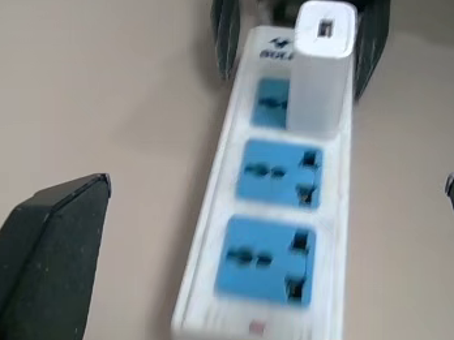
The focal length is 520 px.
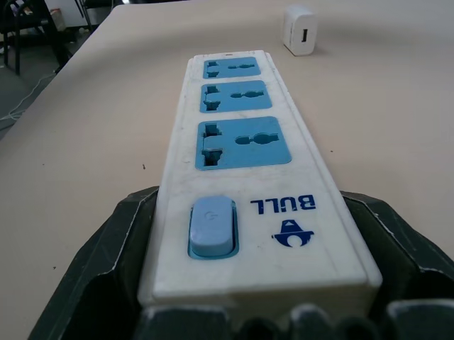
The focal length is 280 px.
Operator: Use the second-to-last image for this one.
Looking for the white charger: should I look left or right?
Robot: right
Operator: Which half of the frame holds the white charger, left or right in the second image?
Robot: right
